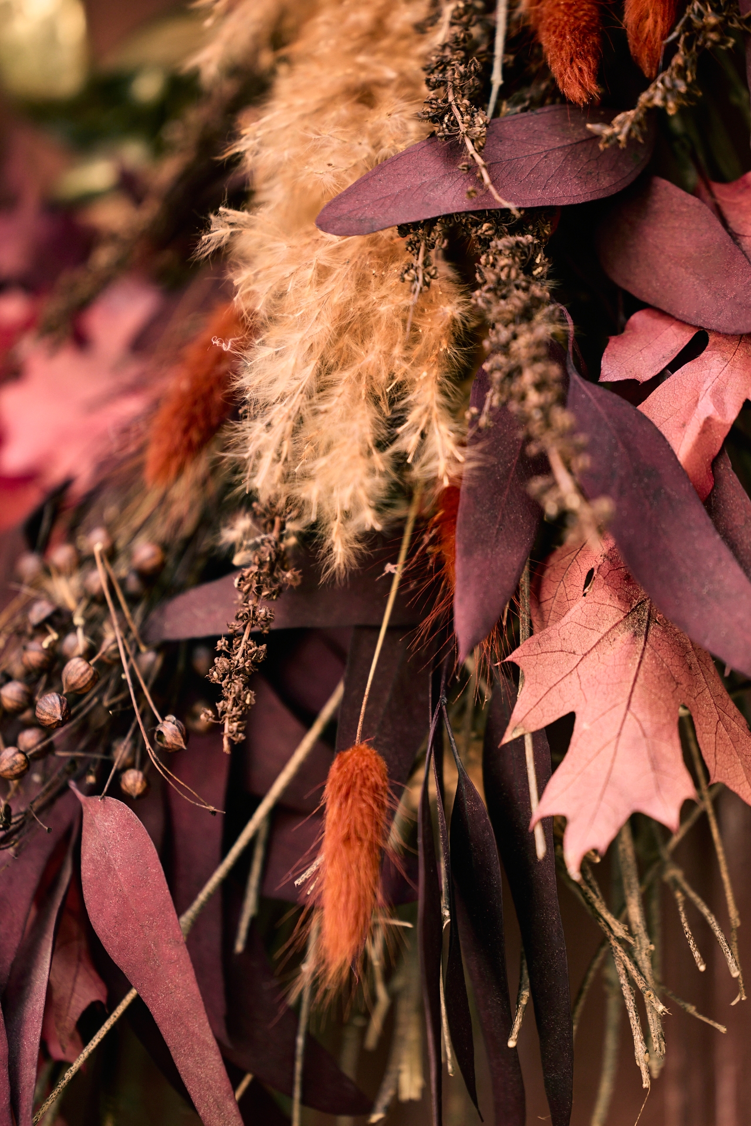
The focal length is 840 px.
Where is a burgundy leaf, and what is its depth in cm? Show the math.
Location: (511, 163)
Endpoints: (315, 221), (653, 140)
Size in pixels = √((653 - 315)² + (221 - 140)²) = 348 px
True size ≈ 6.6 cm
Depth = focal length × true size / size in pixels = 840 × 6.6 / 348 = 15.9 cm
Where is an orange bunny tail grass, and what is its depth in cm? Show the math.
Location: (350, 860)
Endpoints: (332, 991), (361, 743)
Size in pixels = √((361 - 332)² + (991 - 743)²) = 250 px
True size ≈ 4.6 cm
Depth = focal length × true size / size in pixels = 840 × 4.6 / 250 = 15.5 cm
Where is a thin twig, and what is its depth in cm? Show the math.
Location: (389, 603)
Endpoints: (355, 742), (418, 485)
Size in pixels = √((418 - 355)² + (742 - 485)²) = 265 px
True size ≈ 5.6 cm
Depth = focal length × true size / size in pixels = 840 × 5.6 / 265 = 17.8 cm
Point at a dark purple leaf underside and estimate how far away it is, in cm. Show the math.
Location: (456, 967)
Endpoints: (443, 711), (476, 1106)
Size in pixels = √((476 - 443)² + (1106 - 711)²) = 396 px
True size ≈ 7.2 cm
Depth = focal length × true size / size in pixels = 840 × 7.2 / 396 = 15.3 cm
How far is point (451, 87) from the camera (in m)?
0.159
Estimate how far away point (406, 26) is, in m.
0.199
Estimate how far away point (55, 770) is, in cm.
18.9
